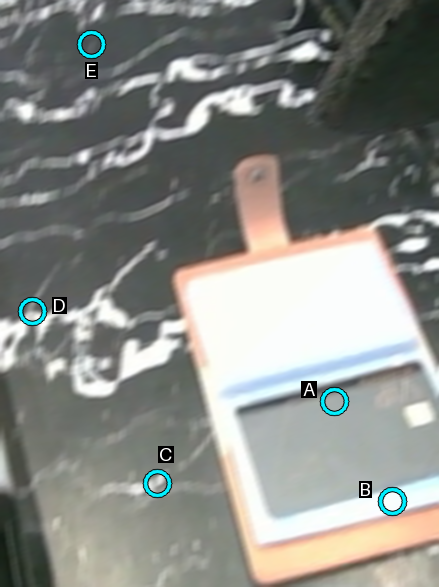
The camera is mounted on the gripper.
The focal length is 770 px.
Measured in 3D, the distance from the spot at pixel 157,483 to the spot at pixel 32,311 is 0.113 metres.
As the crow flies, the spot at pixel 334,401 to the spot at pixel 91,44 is 0.301 metres.
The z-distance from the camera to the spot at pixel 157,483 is 0.319 metres.
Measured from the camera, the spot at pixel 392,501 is 0.299 metres away.
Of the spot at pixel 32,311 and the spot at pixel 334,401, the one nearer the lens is the spot at pixel 334,401.
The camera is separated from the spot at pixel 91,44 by 0.505 metres.
